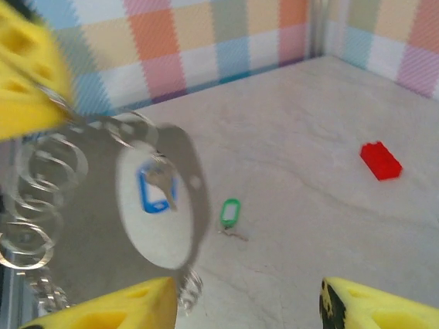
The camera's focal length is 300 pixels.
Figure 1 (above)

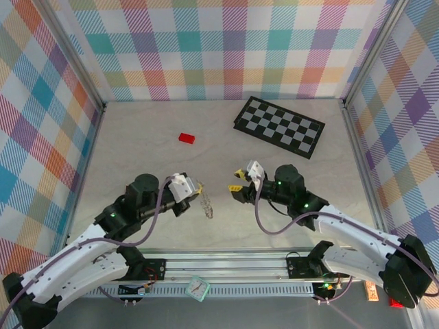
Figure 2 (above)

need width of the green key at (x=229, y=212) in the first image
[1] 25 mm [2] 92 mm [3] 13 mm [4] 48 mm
1
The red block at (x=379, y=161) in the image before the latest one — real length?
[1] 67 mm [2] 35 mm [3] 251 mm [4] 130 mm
1
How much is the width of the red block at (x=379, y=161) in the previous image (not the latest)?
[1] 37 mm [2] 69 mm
1
